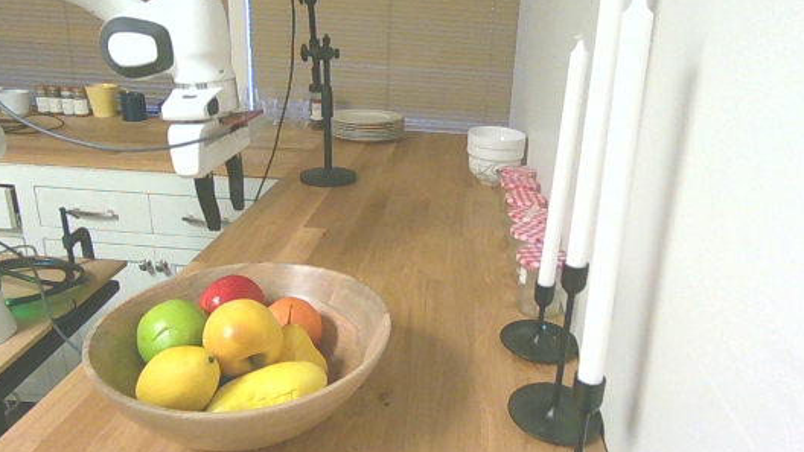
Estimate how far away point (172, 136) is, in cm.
81.2
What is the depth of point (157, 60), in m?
0.819
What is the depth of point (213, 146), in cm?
86.7
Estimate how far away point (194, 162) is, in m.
0.816
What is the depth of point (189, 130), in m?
0.810
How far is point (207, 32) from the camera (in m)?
0.823
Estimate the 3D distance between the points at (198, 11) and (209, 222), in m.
0.304
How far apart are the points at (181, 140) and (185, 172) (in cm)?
4.5
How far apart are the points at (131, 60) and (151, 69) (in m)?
0.027
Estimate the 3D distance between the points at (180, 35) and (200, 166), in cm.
18.0
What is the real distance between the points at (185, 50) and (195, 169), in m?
0.165
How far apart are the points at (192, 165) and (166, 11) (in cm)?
21.1
